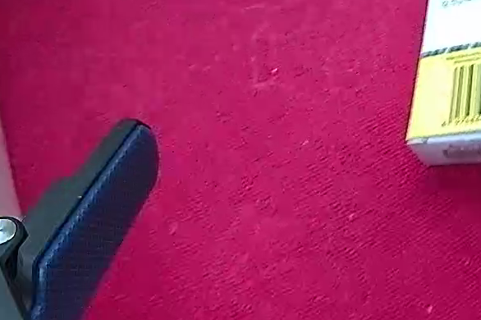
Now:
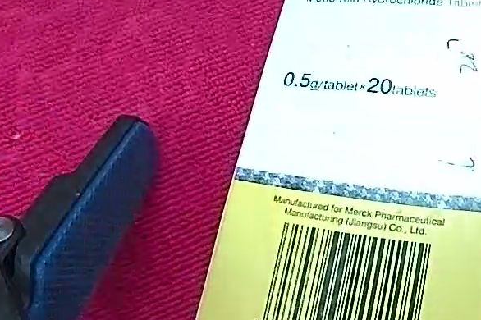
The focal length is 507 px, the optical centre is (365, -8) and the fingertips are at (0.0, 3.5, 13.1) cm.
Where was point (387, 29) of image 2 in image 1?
out of view
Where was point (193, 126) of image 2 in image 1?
[389, 50]
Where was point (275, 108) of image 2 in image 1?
[439, 20]
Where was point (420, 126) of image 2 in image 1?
out of view
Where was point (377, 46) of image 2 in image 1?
out of view
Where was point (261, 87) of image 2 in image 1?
[428, 14]
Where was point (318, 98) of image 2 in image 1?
[462, 8]
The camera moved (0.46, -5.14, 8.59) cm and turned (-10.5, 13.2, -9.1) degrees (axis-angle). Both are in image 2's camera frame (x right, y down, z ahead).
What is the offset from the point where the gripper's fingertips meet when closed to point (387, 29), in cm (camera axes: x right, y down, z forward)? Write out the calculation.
Same point in image 1: out of view, so can't triangulate
Estimated depth: about 11.8 cm
Right of the camera = (x - centre x) * depth / focal length = (387 - 365) * 11.8 / 507 = 0.5 cm
Down from the camera = (y - centre y) * depth / focal length = (29 - (-8)) * 11.8 / 507 = 0.9 cm
From the fingertips = (right, down, depth) - fingertips = (0.5, 0.9, 11.8) - (0.0, 3.5, 13.1) = (0.5, -2.6, -1.3) cm
Between the fingers? no
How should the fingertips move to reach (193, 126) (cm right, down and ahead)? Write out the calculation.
Same point in image 1: (389, 50)
Lens distortion: noticeable, but triangulation still works here
Corrected for the turn = (389, 50) rotated by (10.5, -13.2, 9.1) degrees = (269, -49)
Disparity in y = -49 - 126 = -175 px
Pixels from centre = -49 - (-8) = -41 px
Depth = (focal length * move down - pixels from centre * move ahead) / disparity = (507 * (-5.14) - (-41) * 8.59) / (-175) = (-2605.98 - (-352.19)) / (-175) = -2253.79 / (-175) = 12.9 cm
Right of the camera: about -4.7 cm
Down from the camera: about 3.6 cm
From the fingertips = (right, down, depth) - fingertips = (-4.7, 3.6, 12.9) - (0.0, 3.5, 13.1) = (-4.7, 0.1, -0.2) cm
Between the fingers? maybe
